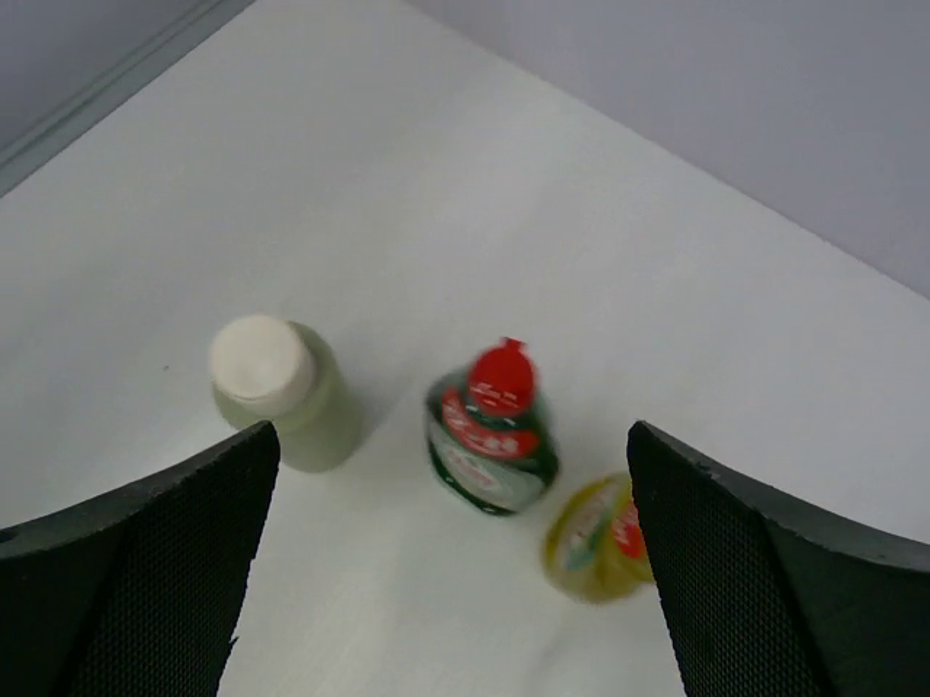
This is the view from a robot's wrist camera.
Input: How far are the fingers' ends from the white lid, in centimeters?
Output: 16.4 centimetres.
